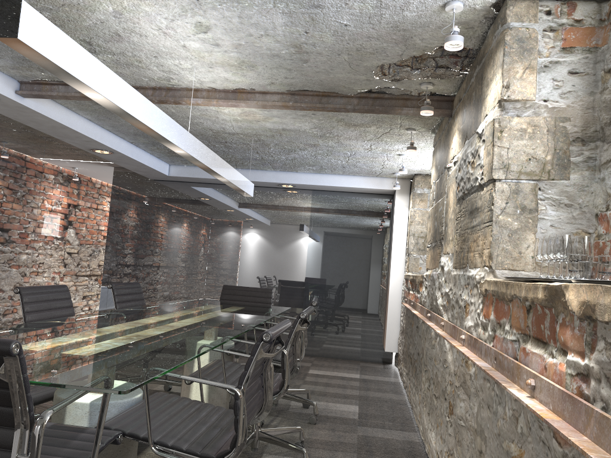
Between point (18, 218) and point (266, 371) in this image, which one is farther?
point (18, 218)

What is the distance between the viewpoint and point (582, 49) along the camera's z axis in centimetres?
198

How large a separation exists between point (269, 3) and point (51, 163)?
4.12 m

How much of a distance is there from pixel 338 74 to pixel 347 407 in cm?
253

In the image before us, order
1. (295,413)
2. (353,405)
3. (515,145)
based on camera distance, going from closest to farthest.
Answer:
(515,145) → (295,413) → (353,405)

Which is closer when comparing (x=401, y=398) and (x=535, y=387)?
(x=535, y=387)

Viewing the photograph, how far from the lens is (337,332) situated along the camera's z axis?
6338 mm

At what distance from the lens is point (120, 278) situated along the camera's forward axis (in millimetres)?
6712

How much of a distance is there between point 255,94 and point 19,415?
251 cm

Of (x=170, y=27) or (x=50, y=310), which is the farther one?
(x=50, y=310)

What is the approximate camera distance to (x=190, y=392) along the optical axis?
11.7ft

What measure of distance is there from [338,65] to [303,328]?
1409 mm

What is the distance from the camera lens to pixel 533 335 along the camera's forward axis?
1393 millimetres

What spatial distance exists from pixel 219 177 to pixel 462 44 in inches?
78.9

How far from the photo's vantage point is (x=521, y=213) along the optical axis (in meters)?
1.97

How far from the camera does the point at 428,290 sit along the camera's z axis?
363 cm

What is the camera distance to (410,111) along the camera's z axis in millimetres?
3242

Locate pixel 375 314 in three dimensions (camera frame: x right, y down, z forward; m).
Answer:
(0.83, 1.02, 6.31)

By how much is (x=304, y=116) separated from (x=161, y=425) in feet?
8.32

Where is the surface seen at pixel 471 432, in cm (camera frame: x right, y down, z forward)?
(65, 80, 207)

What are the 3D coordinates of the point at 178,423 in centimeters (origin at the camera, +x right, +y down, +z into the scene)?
(-47, 72, 196)

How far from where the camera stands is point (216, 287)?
6.57m

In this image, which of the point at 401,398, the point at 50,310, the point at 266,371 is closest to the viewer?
the point at 266,371
